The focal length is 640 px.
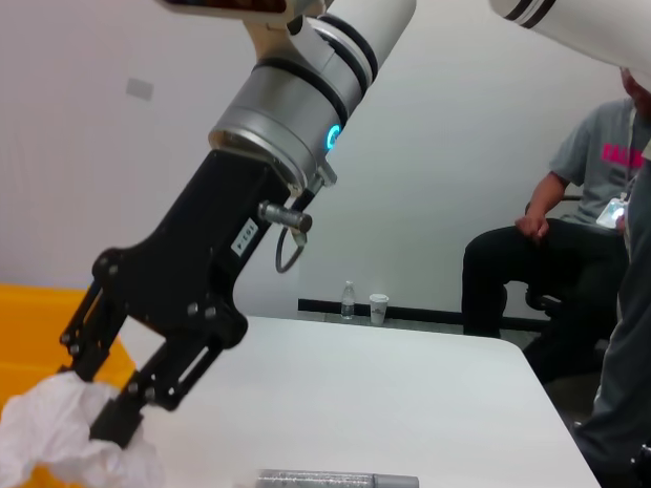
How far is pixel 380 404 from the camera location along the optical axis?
58.3 centimetres

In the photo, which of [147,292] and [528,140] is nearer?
[147,292]

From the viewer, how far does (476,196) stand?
2.670 m

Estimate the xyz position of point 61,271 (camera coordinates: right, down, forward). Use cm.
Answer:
(-33.2, 3.4, 80.4)

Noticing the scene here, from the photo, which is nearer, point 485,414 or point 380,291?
point 485,414

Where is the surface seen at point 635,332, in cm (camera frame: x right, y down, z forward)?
(76.7, 21.9, 161.1)

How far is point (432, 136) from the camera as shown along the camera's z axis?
8.496ft

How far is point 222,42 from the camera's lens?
73.2 centimetres

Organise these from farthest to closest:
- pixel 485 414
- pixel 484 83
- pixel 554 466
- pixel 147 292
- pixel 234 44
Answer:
pixel 484 83 → pixel 234 44 → pixel 485 414 → pixel 554 466 → pixel 147 292

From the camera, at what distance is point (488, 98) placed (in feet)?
8.327

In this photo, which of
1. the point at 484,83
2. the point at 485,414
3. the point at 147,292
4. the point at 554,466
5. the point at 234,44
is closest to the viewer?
the point at 147,292

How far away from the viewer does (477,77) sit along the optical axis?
8.250 ft

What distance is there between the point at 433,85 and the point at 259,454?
223.0 centimetres

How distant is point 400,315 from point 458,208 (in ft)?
1.849

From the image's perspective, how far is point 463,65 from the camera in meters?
2.502

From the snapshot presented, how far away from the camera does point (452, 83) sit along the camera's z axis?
252.3 cm

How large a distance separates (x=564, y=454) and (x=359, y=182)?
2182 mm

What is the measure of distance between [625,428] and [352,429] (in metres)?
1.322

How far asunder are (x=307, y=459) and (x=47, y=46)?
0.550m

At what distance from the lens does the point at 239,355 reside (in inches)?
26.25

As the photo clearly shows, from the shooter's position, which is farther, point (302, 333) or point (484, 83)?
point (484, 83)

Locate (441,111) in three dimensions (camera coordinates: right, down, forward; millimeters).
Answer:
(460, -527, 2557)

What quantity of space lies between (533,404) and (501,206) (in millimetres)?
2163
